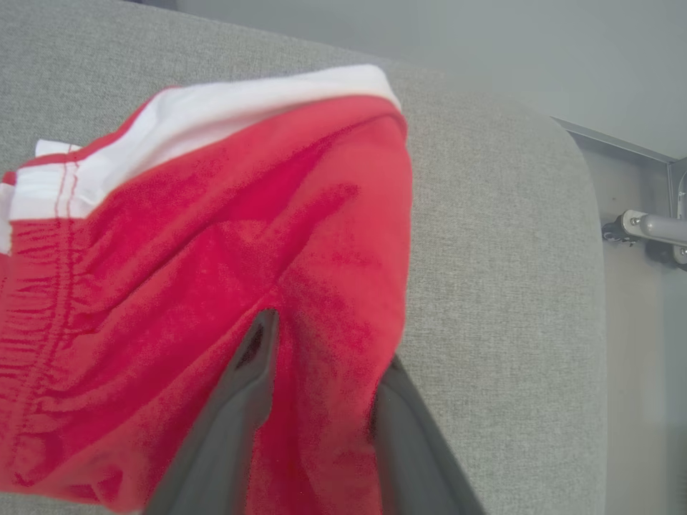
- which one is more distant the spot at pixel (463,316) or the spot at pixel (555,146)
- The spot at pixel (555,146).
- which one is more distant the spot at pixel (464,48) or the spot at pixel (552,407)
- The spot at pixel (464,48).
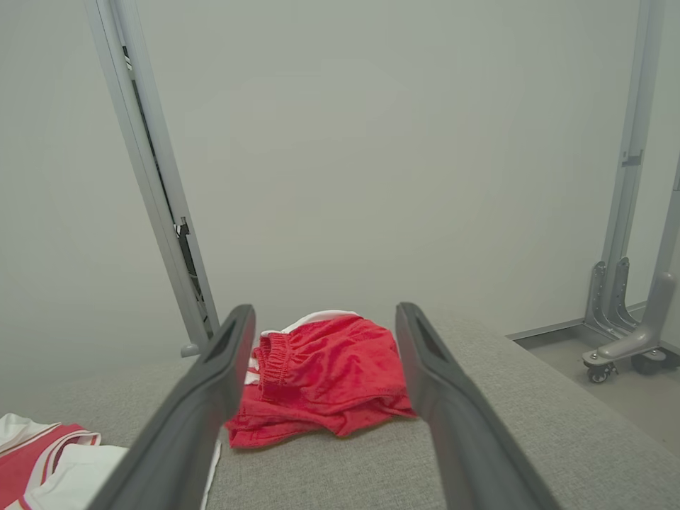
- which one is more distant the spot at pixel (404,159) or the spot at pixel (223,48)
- The spot at pixel (404,159).
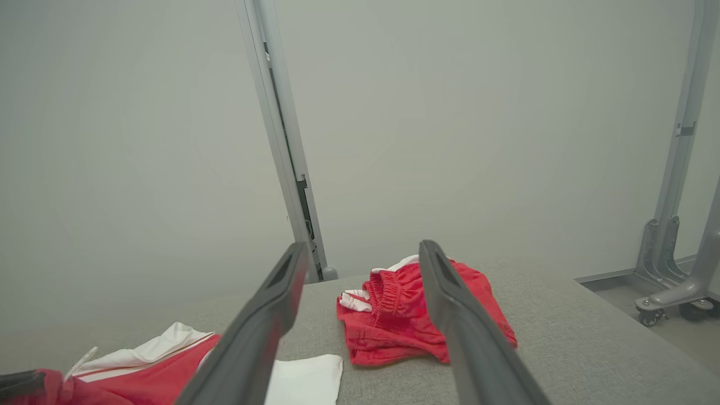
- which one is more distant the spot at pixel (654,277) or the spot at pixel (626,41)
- The spot at pixel (654,277).
